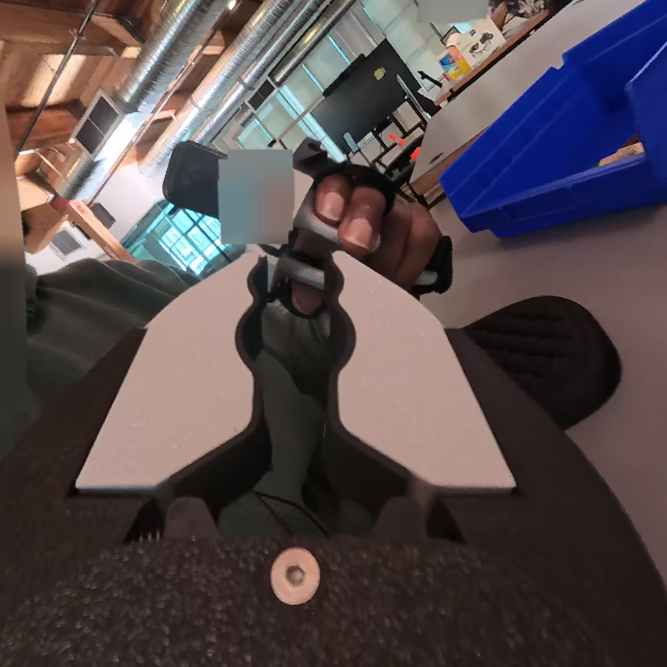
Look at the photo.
Estimate the distance between the camera and the spot at pixel x=34, y=0.

Around 109.6 inches.

Could you estimate how far the blue bin at x=603, y=138 is from the camera?

Close to 20.4 inches.

Which one is less deep in the scene, the spot at pixel x=34, y=60 or the spot at pixel x=652, y=500?

That's the spot at pixel x=652, y=500.

